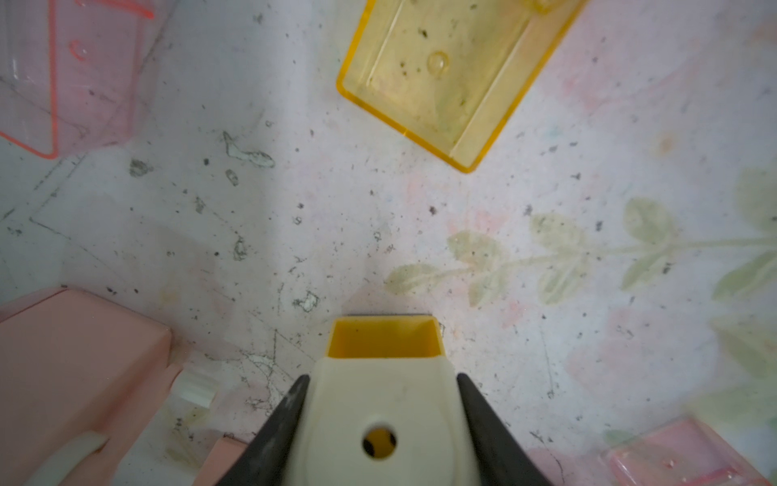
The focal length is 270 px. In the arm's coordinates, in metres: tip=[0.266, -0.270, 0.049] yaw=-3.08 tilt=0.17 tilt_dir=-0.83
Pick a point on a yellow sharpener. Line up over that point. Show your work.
Yellow sharpener: pixel (357, 395)
Going straight down, the gripper lands at: (391, 325)
Offset right in the picture ≈ -0.005 m
Offset up in the picture ≈ 0.014 m (measured parallel to the ground, though from here the point appears below the landing spot)
Picture right, in the arm's axes = (cos(yaw), sin(yaw)) = (cos(-3.08), sin(-3.08)) = (-0.998, -0.062)
Picture up, in the arm's axes = (-sin(yaw), cos(yaw)) = (0.062, -0.998)
Move = offset right * picture right + offset up * picture up = -0.005 * (-0.998, -0.062) + 0.014 * (0.062, -0.998) = (0.006, -0.014) m
New position = tip + move = (0.266, -0.270) + (0.006, -0.014) = (0.272, -0.284) m
Distance to move = sqrt(0.006^2 + (-0.014)^2) = 0.015 m
Lined up to begin with (within 0.02 m)? 0.015 < 0.02, so yes
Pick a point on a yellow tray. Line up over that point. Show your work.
Yellow tray: pixel (442, 84)
Going straight down, the gripper lands at: (391, 325)
Offset right in the picture ≈ 0.018 m
Offset up in the picture ≈ 0.095 m
Picture right, in the arm's axes = (cos(yaw), sin(yaw)) = (cos(-3.08), sin(-3.08)) = (-0.998, -0.062)
Picture up, in the arm's axes = (-sin(yaw), cos(yaw)) = (0.062, -0.998)
Move = offset right * picture right + offset up * picture up = 0.018 * (-0.998, -0.062) + 0.095 * (0.062, -0.998) = (-0.012, -0.096) m
New position = tip + move = (0.266, -0.270) + (-0.012, -0.096) = (0.254, -0.366) m
Distance to move = sqrt((-0.012)^2 + (-0.096)^2) = 0.097 m
Lined up to begin with (within 0.02 m)? 0.097 >= 0.02, so no
